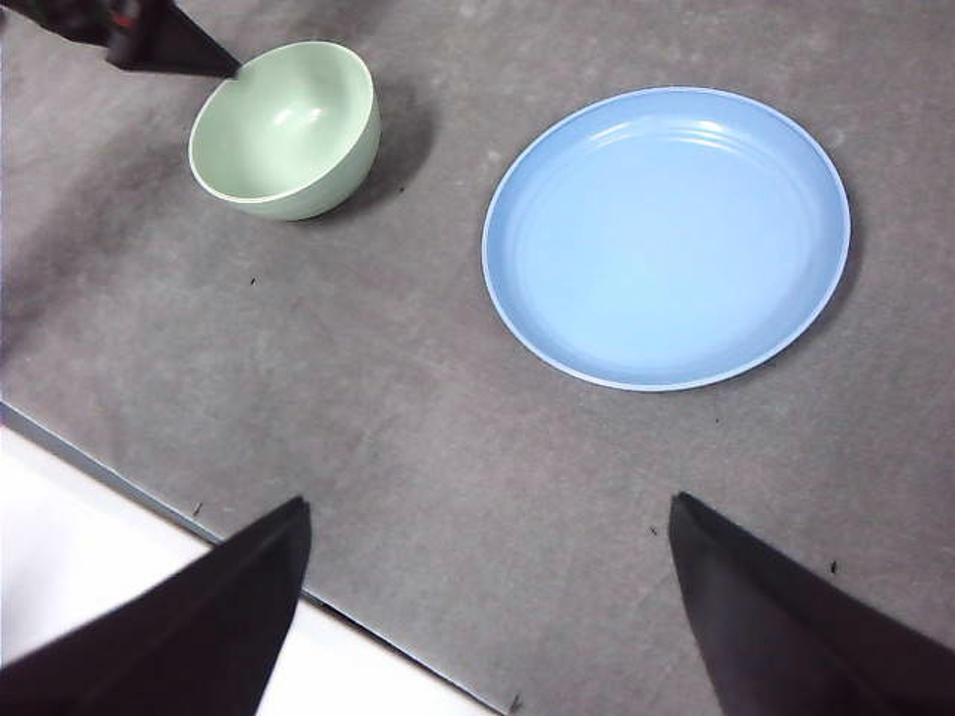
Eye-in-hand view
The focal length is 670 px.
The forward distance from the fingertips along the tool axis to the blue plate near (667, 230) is 29.6 cm.
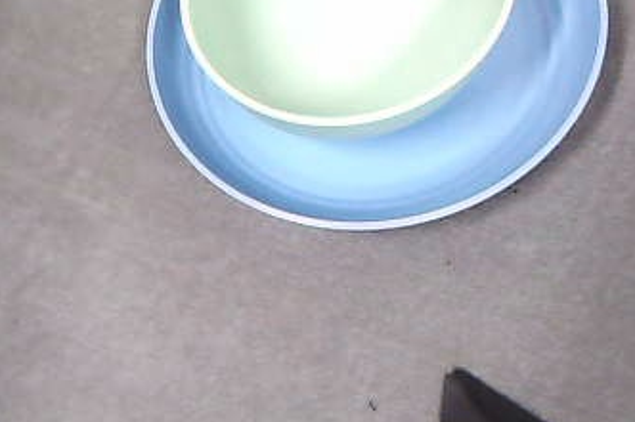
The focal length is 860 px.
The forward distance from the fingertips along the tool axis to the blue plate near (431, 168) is 24.6 cm.
